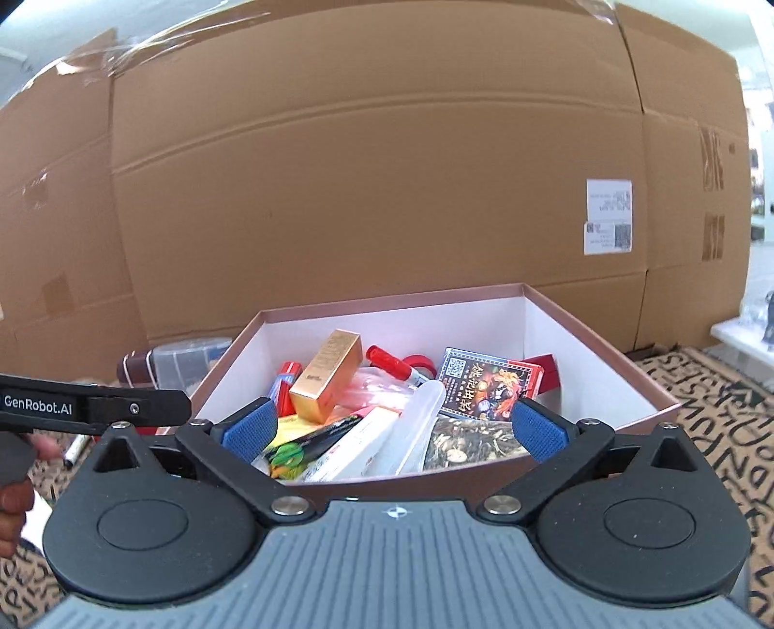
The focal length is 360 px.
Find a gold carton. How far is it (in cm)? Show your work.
Position in the image: (326, 376)
Opposite edges: (309, 363), (346, 386)
Apparent span = √((346 - 309)² + (386 - 363)²) = 44 px
True span ≈ 3.6 cm
Depth = focal length · true span / apparent span = 360 · 3.6 / 44 = 29.5 cm
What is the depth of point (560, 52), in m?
0.31
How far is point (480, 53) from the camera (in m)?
0.31
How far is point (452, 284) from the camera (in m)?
0.40
